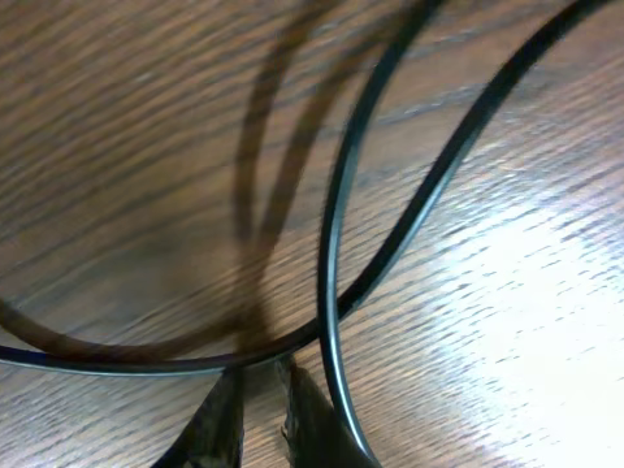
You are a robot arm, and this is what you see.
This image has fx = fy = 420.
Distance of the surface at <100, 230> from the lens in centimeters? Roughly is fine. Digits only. 8
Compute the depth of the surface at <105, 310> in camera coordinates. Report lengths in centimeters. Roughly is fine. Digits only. 9
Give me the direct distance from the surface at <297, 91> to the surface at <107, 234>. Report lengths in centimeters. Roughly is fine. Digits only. 5
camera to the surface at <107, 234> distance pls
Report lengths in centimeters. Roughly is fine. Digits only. 9
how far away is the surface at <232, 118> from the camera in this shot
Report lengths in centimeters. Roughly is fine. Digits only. 8
